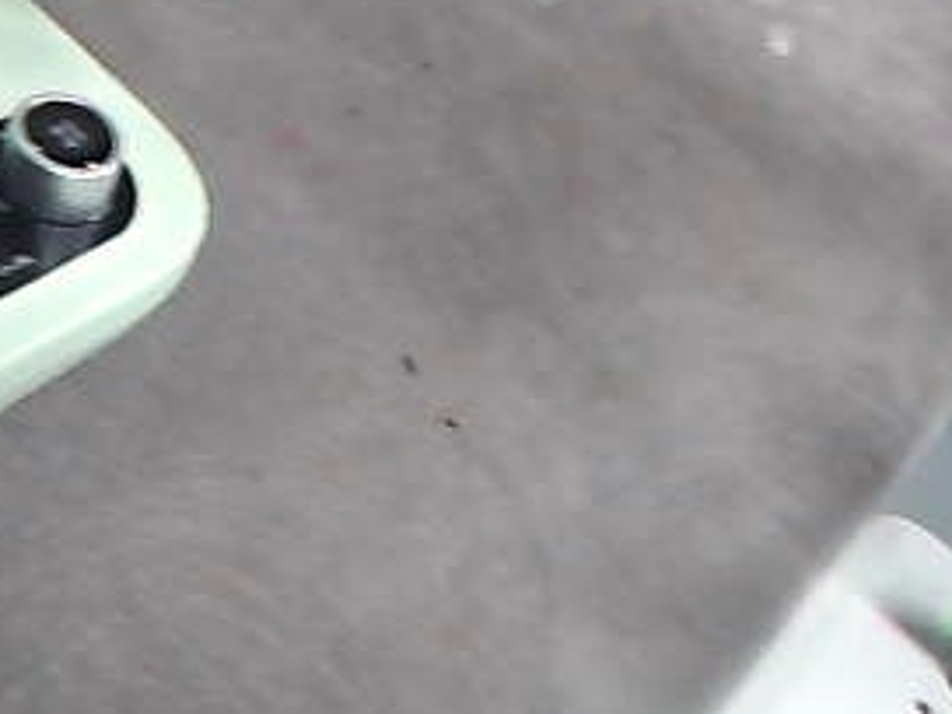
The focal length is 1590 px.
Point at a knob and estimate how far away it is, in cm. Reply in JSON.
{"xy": [57, 152], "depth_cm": 44.7}
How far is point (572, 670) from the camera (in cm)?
50.0
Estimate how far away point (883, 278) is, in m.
0.682
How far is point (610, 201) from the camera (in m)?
0.644
